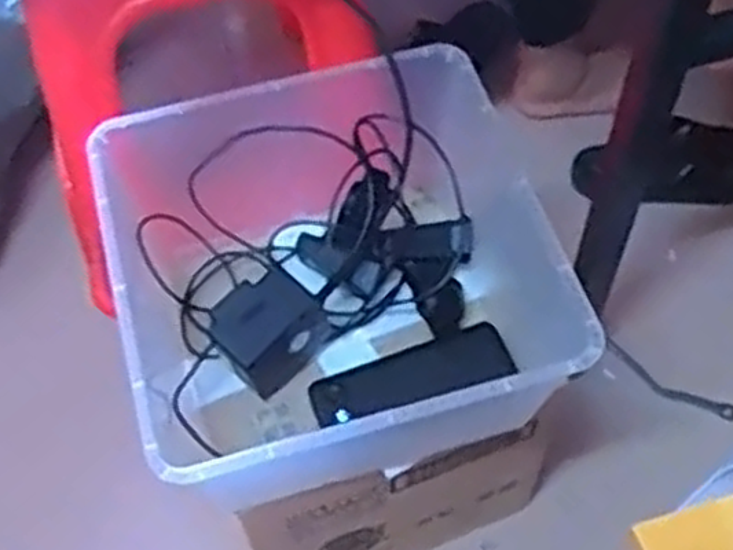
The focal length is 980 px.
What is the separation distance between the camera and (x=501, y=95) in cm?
128.4

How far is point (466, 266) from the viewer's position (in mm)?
828

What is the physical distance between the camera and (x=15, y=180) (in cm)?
124.4

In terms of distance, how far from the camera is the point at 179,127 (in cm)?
76.6

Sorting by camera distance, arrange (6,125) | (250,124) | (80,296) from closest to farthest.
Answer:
(250,124) → (6,125) → (80,296)

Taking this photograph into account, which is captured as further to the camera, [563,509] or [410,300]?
[563,509]

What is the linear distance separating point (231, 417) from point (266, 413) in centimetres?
2.7

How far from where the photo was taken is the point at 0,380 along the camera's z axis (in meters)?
1.40

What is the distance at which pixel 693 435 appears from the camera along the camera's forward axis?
1.05 m

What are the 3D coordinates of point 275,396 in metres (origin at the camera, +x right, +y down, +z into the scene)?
(-0.071, 0.096, 0.775)

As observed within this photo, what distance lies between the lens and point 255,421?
0.77 m

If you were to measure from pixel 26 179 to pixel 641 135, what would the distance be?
0.81 metres

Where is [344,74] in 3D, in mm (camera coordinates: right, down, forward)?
(-18, -161, 790)

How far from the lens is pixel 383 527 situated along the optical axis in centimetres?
87.5

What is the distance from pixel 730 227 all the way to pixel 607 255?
1.344ft

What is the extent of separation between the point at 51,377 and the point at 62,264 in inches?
7.15

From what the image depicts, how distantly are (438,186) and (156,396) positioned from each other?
12.35 inches

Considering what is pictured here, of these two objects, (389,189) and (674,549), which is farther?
(389,189)

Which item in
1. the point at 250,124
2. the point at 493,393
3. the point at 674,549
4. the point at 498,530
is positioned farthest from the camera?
the point at 498,530

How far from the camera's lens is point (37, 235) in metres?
1.31

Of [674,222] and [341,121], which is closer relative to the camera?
[341,121]

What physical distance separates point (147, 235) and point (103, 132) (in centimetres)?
9.4

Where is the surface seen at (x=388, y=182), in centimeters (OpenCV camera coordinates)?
(1.8, -7.5, 79.3)
